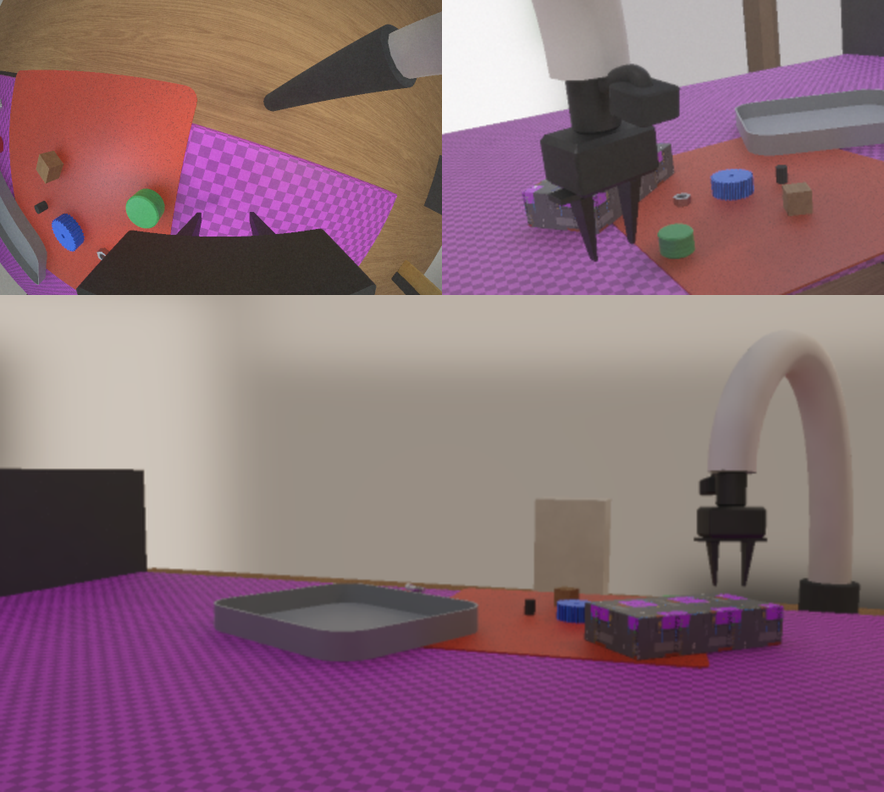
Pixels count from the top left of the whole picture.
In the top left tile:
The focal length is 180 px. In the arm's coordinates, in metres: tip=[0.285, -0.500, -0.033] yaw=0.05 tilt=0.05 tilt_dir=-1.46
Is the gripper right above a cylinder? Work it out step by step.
Cylinder: at (145, 208)
Spot straight below the gripper: (225, 197)
Gap right in the image ≈ -0.075 m
Gap up in the image ≈ -0.003 m
Image right, in the arm's axes = (cos(yaw), sin(yaw)) = (cos(0.05), sin(0.05)) = (0.999, 0.050)
Image up, in the arm's axes = (-sin(yaw), cos(yaw)) = (-0.050, 0.999)
Move = gap right * image right + gap up * image up = -0.075 * (0.999, 0.050) + (-0.003) * (-0.050, 0.999) = (-0.075, -0.007) m
New position = tip + move = (0.285, -0.500) + (-0.075, -0.007) = (0.210, -0.507) m
Distance to move = sqrt((-0.075)^2 + (-0.007)^2) = 0.075 m
Lined up (within 0.02 m)? 0.075 >= 0.02, so no
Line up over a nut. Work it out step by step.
Nut: at (101, 252)
Spot straight below the gripper: (225, 197)
Gap right in the image ≈ -0.169 m
Gap up in the image ≈ -0.088 m
Image right, in the arm's axes = (cos(yaw), sin(yaw)) = (cos(0.05), sin(0.05)) = (0.999, 0.050)
Image up, in the arm's axes = (-sin(yaw), cos(yaw)) = (-0.050, 0.999)
Move = gap right * image right + gap up * image up = -0.169 * (0.999, 0.050) + (-0.088) * (-0.050, 0.999) = (-0.164, -0.096) m
New position = tip + move = (0.285, -0.500) + (-0.164, -0.096) = (0.121, -0.596) m
Distance to move = sqrt((-0.164)^2 + (-0.096)^2) = 0.190 m
Lined up before the move (within 0.02 m)? 0.190 >= 0.02, so no
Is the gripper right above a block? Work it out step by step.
Block: at (49, 166)
Spot straight below the gripper: (225, 197)
Gap right in the image ≈ -0.212 m
Gap up in the image ≈ 0.034 m
Image right, in the arm's axes = (cos(yaw), sin(yaw)) = (cos(0.05), sin(0.05)) = (0.999, 0.050)
Image up, in the arm's axes = (-sin(yaw), cos(yaw)) = (-0.050, 0.999)
Move = gap right * image right + gap up * image up = -0.212 * (0.999, 0.050) + 0.034 * (-0.050, 0.999) = (-0.213, 0.023) m
New position = tip + move = (0.285, -0.500) + (-0.213, 0.023) = (0.072, -0.477) m
Distance to move = sqrt((-0.213)^2 + 0.023^2) = 0.214 m
Lined up (within 0.02 m)? 0.214 >= 0.02, so no
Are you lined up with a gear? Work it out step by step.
Gear: at (68, 231)
Spot straight below the gripper: (225, 197)
Gap right in the image ≈ -0.211 m
Gap up in the image ≈ -0.057 m
Image right, in the arm's axes = (cos(yaw), sin(yaw)) = (cos(0.05), sin(0.05)) = (0.999, 0.050)
Image up, in the arm's axes = (-sin(yaw), cos(yaw)) = (-0.050, 0.999)
Move = gap right * image right + gap up * image up = -0.211 * (0.999, 0.050) + (-0.057) * (-0.050, 0.999) = (-0.208, -0.067) m
New position = tip + move = (0.285, -0.500) + (-0.208, -0.067) = (0.077, -0.567) m
Distance to move = sqrt((-0.208)^2 + (-0.067)^2) = 0.219 m
Lined up (within 0.02 m)? 0.219 >= 0.02, so no
